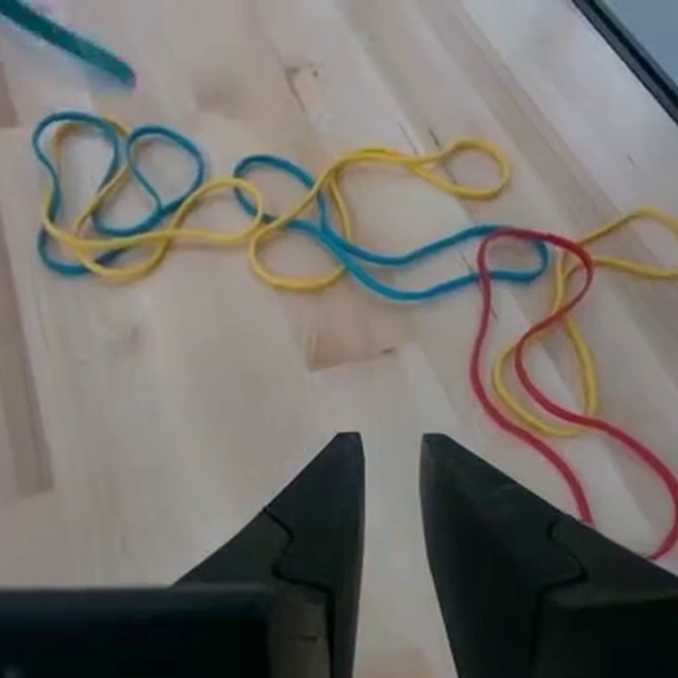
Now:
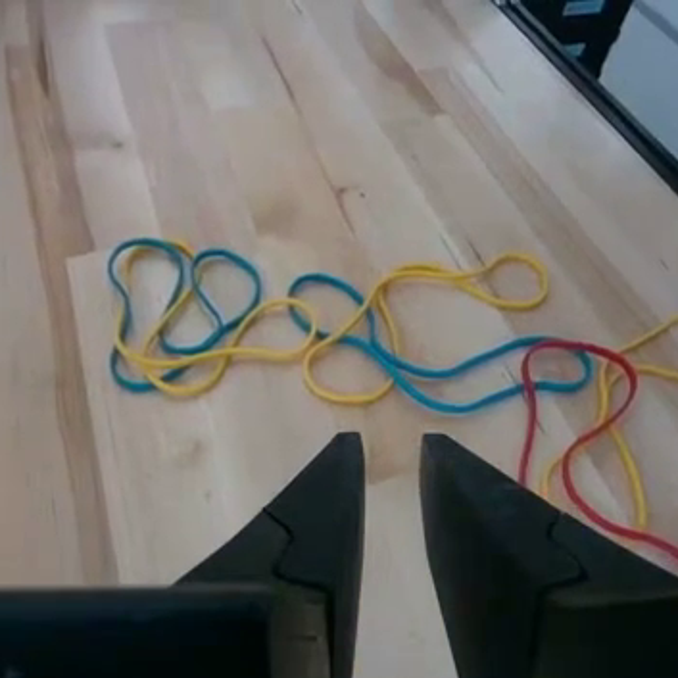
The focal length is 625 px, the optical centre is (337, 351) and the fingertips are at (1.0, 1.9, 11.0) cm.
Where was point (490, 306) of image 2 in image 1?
[447, 193]
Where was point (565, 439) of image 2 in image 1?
[519, 328]
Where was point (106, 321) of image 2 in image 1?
[33, 200]
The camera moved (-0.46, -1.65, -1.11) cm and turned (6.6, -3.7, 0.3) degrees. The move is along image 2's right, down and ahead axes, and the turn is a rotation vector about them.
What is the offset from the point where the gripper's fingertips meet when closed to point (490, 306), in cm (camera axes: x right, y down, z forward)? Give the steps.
Match in image 1: (447, 193)
Lens distortion: small
Corrected for the turn = (447, 193) rotated by (-6.6, 3.7, -0.3) degrees = (486, 266)
Shift in y = 266 - 306 = -40 px
Pixels from centre = 266 - 351 = -85 px
Depth = (focal length * move down - pixels from centre * move ahead) / shift = (625 * (-1.65) - (-85) * (-1.11)) / (-40) = (-1031.25 - 94.35) / (-40) = -1125.6 / (-40) = 28.1 cm
Right of the camera = (x - centre x) * depth / focal length = (490 - 337) * 28.1 / 625 = 6.9 cm
Down from the camera = (y - centre y) * depth / focal length = (306 - 351) * 28.1 / 625 = -2.0 cm
Offset = (right, down, depth) - fingertips = (6.9, -2.0, 28.1) - (1.0, 1.9, 11.0) = (5.9, -3.9, 17.1) cm
Between the fingers? no
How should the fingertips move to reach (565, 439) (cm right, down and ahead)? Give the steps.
Match in image 1: (519, 328)
Lens distortion: small
Corrected for the turn = (519, 328) rotated by (-6.6, 3.7, -0.3) degrees = (564, 399)
Shift in y = 399 - 439 = -40 px
Pixels from centre = 399 - 351 = 48 px
Depth = (focal length * move down - pixels from centre * move ahead) / shift = (625 * (-1.65) - 48 * (-1.11)) / (-40) = (-1031.25 - (-53.28)) / (-40) = -977.97 / (-40) = 24.4 cm
Right of the camera = (x - centre x) * depth / focal length = (565 - 337) * 24.4 / 625 = 8.9 cm
Down from the camera = (y - centre y) * depth / focal length = (439 - 351) * 24.4 / 625 = 3.4 cm
Offset = (right, down, depth) - fingertips = (8.9, 3.4, 24.4) - (1.0, 1.9, 11.0) = (7.9, 1.5, 13.4) cm
Between the fingers? no
